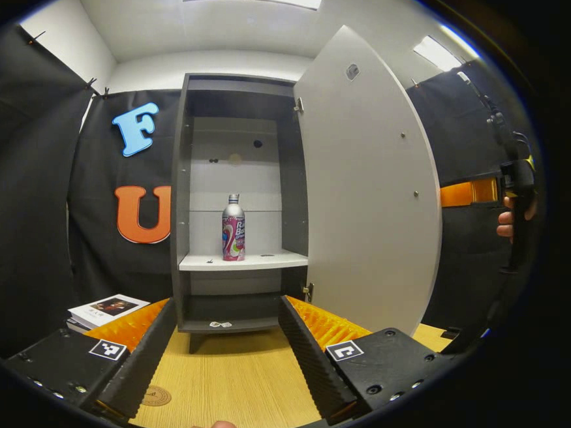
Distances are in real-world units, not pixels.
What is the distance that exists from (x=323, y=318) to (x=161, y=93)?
1332mm

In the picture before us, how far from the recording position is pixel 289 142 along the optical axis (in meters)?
0.657

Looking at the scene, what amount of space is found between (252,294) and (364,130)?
657 millimetres

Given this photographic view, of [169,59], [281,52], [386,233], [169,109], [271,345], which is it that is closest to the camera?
[386,233]

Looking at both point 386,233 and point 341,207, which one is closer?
point 386,233

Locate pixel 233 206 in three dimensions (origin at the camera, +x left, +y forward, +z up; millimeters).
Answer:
(132, 520, 22)

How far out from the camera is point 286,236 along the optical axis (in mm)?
706

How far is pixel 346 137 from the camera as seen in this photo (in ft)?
1.248

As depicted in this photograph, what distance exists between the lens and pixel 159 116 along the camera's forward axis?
32.80 inches

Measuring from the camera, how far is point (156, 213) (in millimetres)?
756

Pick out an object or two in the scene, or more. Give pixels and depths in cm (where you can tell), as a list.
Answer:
- grey cabinet (183, 188)
- white shelf (248, 263): 46.5 cm
- wooden table (236, 389)
- round brown coaster (156, 395)
- pink label (233, 228): 50.7 cm

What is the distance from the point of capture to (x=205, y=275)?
644 millimetres

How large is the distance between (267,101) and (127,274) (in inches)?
37.95

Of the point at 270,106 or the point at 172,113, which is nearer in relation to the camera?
the point at 270,106

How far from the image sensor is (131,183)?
731 millimetres

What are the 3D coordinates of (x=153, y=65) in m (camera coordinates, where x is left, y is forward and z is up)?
(1.081, 1.144, 1.569)

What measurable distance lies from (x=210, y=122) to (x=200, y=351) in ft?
2.959

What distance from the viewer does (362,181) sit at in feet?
1.160
